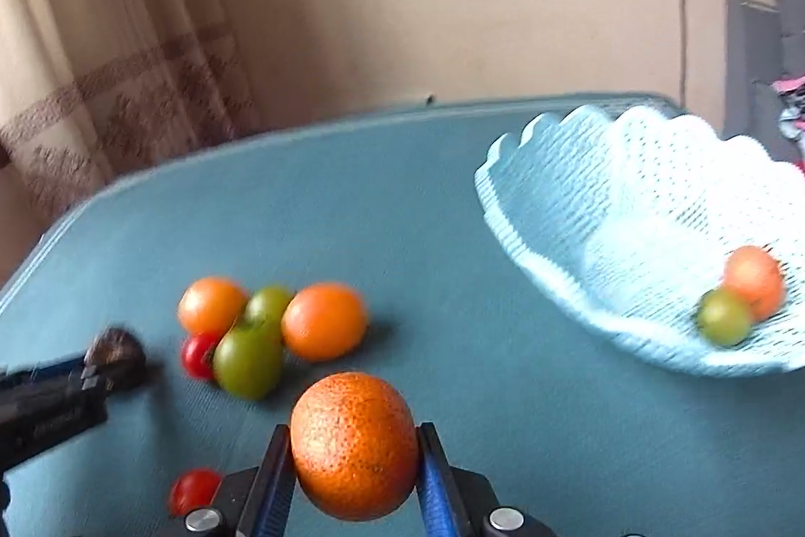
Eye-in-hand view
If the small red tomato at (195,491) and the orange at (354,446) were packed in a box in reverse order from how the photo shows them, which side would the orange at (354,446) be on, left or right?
Left.
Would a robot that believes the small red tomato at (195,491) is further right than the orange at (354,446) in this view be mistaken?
Yes.
